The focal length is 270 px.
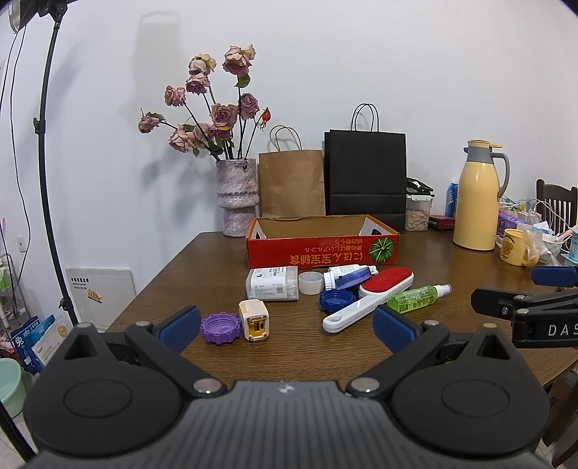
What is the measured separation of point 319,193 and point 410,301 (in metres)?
0.532

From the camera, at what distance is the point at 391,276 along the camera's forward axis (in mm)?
440

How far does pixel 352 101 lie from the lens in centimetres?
82.1

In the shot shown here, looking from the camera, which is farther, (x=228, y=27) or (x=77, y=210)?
(x=77, y=210)

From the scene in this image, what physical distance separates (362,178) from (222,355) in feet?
2.171

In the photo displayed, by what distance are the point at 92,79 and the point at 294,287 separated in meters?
1.156

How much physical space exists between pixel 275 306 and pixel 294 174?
51.8 cm

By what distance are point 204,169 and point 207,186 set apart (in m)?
0.059

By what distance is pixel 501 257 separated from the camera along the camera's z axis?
0.552 metres

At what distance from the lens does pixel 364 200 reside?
801mm

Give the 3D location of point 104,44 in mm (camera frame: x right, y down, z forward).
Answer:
(-771, -829, 702)

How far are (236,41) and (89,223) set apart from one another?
0.929m

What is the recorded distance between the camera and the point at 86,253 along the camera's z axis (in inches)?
37.56

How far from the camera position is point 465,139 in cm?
85.3

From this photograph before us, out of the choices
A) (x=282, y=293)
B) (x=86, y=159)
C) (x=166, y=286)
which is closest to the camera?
(x=282, y=293)

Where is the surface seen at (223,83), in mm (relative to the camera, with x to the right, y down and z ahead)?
(-221, -541, 796)

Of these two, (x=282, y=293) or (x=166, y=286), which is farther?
(x=166, y=286)

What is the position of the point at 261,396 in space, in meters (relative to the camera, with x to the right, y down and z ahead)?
(-0.006, 0.036, 0.055)

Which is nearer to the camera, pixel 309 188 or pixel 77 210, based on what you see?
pixel 309 188

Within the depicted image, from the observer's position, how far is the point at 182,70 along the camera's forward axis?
772 mm

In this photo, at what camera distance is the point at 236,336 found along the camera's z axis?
331 mm

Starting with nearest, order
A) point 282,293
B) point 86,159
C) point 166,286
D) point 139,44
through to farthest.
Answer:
point 282,293
point 166,286
point 139,44
point 86,159

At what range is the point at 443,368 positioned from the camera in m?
0.060
